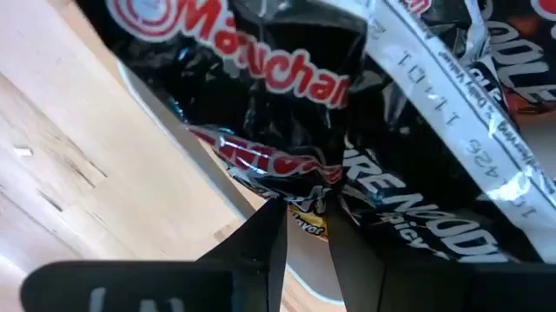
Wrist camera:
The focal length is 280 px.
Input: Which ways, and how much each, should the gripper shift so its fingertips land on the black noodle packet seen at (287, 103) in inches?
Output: 0.4 inches left, 1.8 inches up and 1.4 inches back to reach the black noodle packet seen at (287, 103).
